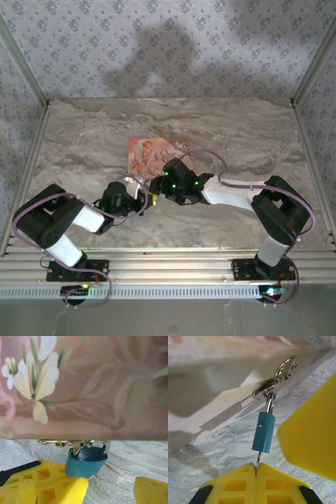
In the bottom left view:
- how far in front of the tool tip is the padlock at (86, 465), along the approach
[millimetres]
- 9 mm
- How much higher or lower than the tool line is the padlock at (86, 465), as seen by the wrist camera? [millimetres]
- up by 9 mm
